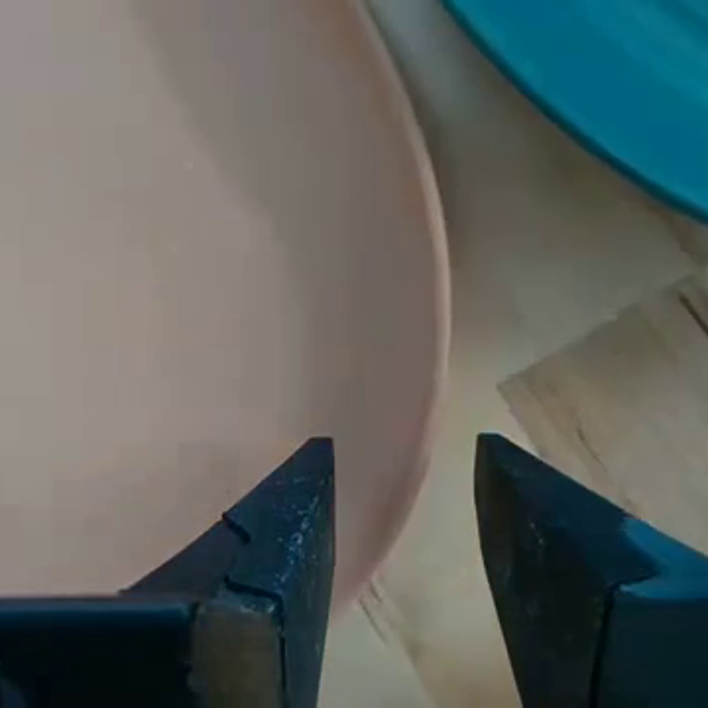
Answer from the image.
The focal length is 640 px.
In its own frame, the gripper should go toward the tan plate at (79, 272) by 0.067m left and 0.025m up.
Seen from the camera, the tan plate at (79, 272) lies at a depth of 0.134m.
